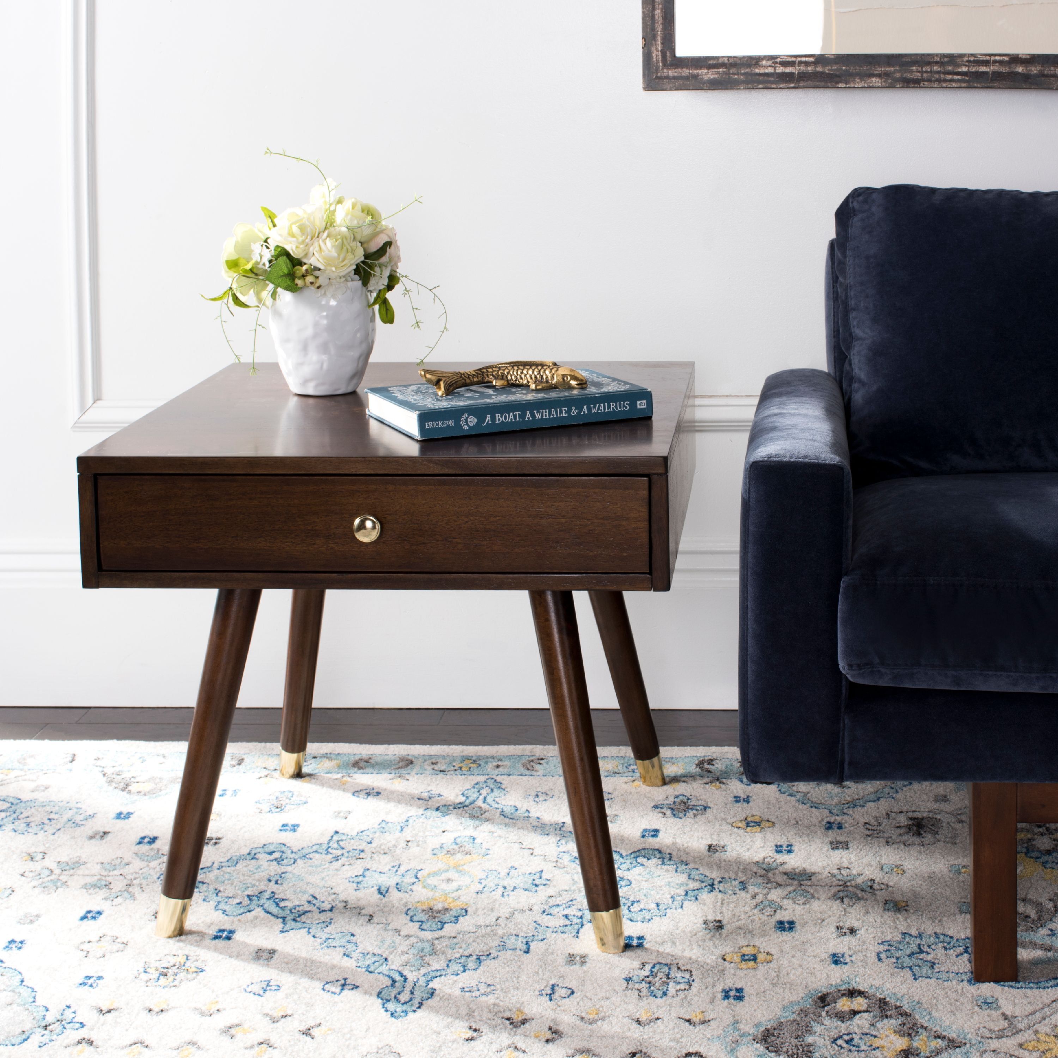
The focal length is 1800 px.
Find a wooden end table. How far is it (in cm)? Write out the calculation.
Position in the image: (390, 531)
Opposite edges: (81, 527), (670, 578)
Apparent span = sqrt((670 - 81)^2 + (578 - 527)^2) = 591 px
True span ≈ 47.9 cm
Distance = focal length * true span / apparent span = 1800 * 47.9 / 591 = 145.9 cm
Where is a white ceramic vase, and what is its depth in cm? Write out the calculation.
Position in the image: (323, 340)
Opposite edges: (315, 396), (329, 294)
Apparent span = sqrt((329 - 315)^2 + (396 - 294)^2) = 103 px
True span ≈ 9.4 cm
Distance = focal length * true span / apparent span = 1800 * 9.4 / 103 = 164.3 cm
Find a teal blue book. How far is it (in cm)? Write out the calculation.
Position in the image: (506, 406)
Opposite edges: (368, 413), (652, 400)
Apparent span = sqrt((652 - 368)^2 + (413 - 400)^2) = 284 px
True span ≈ 23.9 cm
Distance = focal length * true span / apparent span = 1800 * 23.9 / 284 = 151.5 cm
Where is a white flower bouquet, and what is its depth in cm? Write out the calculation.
Position in the image: (317, 256)
Opposite edges: (224, 254), (436, 288)
Apparent span = sqrt((436 - 224)^2 + (288 - 254)^2) = 215 px
True span ≈ 19.2 cm
Distance = focal length * true span / apparent span = 1800 * 19.2 / 215 = 160.7 cm
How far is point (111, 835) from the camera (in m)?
1.73
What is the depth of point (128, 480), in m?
1.46
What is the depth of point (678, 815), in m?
1.76
